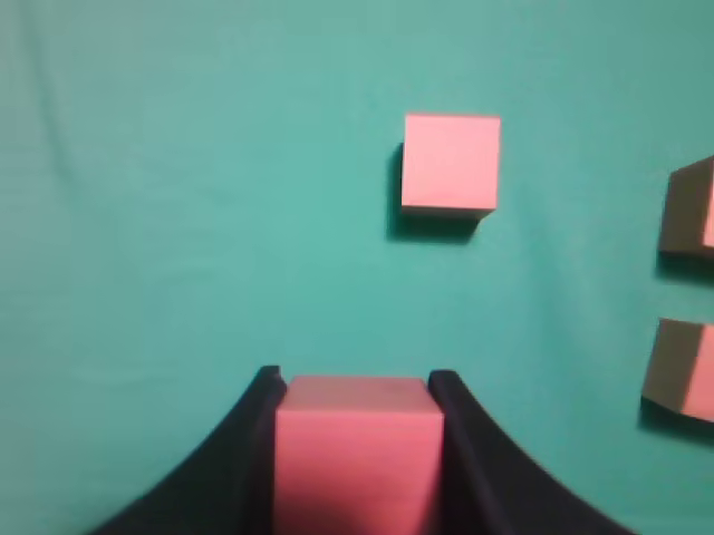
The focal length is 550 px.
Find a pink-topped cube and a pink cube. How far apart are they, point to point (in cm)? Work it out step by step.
Pink-topped cube: pixel (450, 172), depth: about 16.9 cm
Pink cube: pixel (358, 439), depth: about 9.9 cm
Gap across the image: about 6.4 cm
Depth gap = 16.9 - 9.9 = 7.0 cm
Total distance = sqrt(gap across the image^2 + depth gap^2) = sqrt(6.4^2 + 7.0^2) = 9.5 cm
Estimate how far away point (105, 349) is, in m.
0.21
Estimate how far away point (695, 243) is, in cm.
17.5
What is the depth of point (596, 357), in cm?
19.5
